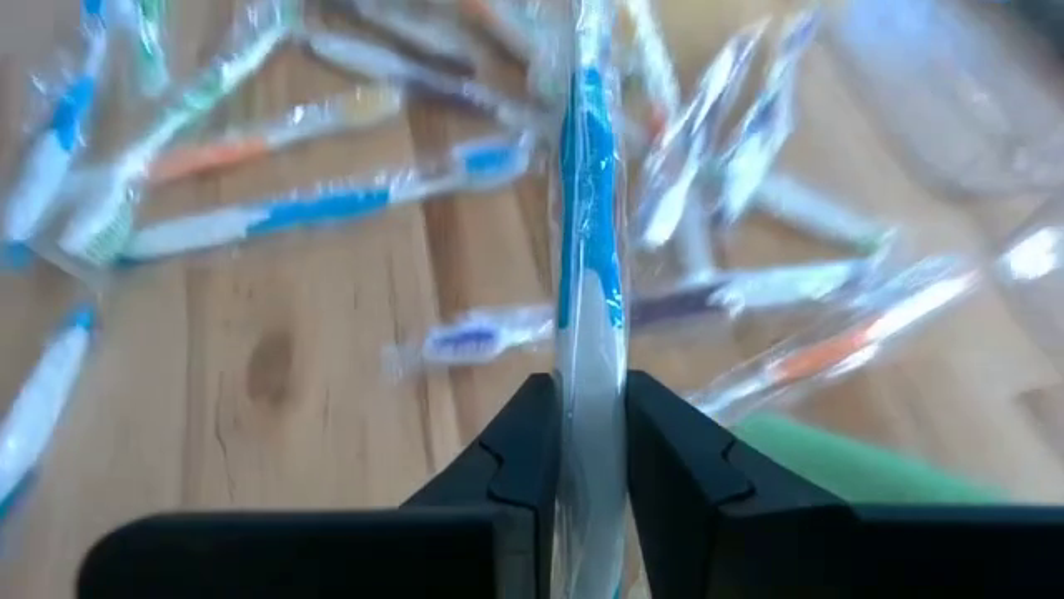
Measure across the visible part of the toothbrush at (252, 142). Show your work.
Physical span ≈ 11.9 cm
Edge pixels: (149, 176), (403, 94)
Span in pixels = √((403 − 149)² + (176 − 94)²) = 267 px
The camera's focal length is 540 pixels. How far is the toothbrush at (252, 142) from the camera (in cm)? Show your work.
Depth = focal length × physical span / span in pixels = 540 × 11.9 / 267 = 24.1 cm
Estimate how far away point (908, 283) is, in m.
0.238
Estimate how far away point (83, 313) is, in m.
0.202
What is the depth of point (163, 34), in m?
0.282
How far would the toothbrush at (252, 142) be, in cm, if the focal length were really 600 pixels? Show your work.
Depth = focal length × physical span / span in pixels = 600 × 11.9 / 267 = 26.7 cm
